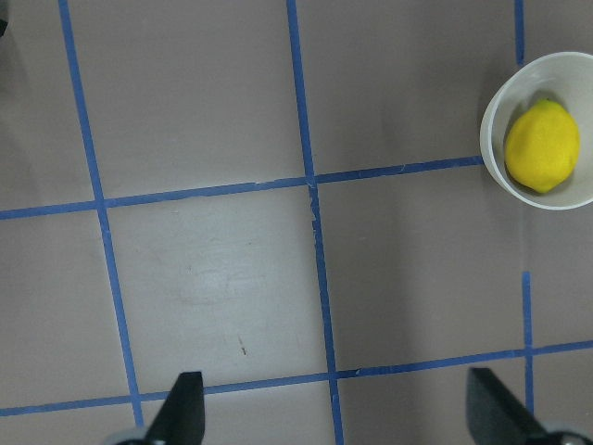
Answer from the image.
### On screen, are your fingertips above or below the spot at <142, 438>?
above

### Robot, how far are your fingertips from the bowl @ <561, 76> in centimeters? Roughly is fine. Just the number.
43

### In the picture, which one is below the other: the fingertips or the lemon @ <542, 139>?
the fingertips

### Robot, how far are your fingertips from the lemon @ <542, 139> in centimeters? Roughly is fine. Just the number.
38

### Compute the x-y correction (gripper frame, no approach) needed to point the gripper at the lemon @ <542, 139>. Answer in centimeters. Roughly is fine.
23 to the right, 11 up

